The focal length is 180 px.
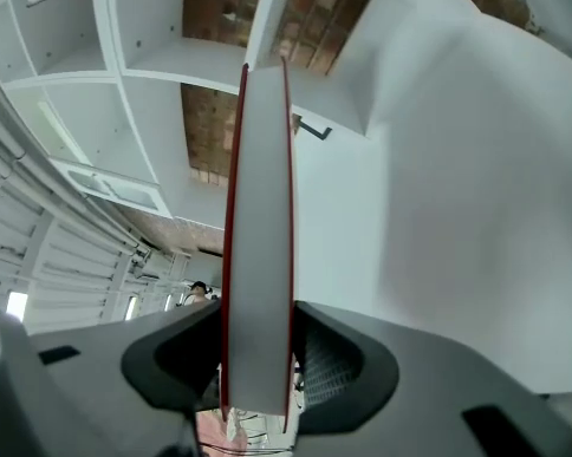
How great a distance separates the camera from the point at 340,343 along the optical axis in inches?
2.81

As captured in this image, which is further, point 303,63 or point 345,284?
point 303,63

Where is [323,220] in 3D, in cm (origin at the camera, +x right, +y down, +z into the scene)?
(9.0, -2.0, 43.0)

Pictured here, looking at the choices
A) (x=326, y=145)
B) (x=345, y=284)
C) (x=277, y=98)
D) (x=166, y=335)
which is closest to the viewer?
(x=166, y=335)

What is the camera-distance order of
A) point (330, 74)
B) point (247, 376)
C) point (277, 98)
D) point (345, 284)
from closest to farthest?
point (247, 376), point (277, 98), point (345, 284), point (330, 74)

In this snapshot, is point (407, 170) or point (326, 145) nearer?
point (407, 170)

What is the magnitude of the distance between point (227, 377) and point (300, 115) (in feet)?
1.161

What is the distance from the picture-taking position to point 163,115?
403 millimetres

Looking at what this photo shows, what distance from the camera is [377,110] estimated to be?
28.4cm

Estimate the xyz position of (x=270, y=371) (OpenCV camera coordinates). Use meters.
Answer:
(-0.007, 0.082, 0.088)

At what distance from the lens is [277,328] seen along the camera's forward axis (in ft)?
0.308

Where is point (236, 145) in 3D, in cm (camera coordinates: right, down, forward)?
(-3.1, -5.4, 10.6)

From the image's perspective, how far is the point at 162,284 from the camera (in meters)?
3.812

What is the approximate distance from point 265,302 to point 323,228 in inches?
13.41

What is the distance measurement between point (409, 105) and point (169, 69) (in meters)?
0.408

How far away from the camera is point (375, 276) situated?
237 millimetres

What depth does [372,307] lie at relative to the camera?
225mm

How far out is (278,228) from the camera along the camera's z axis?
0.101 m

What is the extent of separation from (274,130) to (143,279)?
4.781 metres

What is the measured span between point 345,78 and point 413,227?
418 mm

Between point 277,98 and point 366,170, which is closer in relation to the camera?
point 277,98

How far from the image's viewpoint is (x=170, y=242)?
278.9 centimetres

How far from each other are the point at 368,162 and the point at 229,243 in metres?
0.308
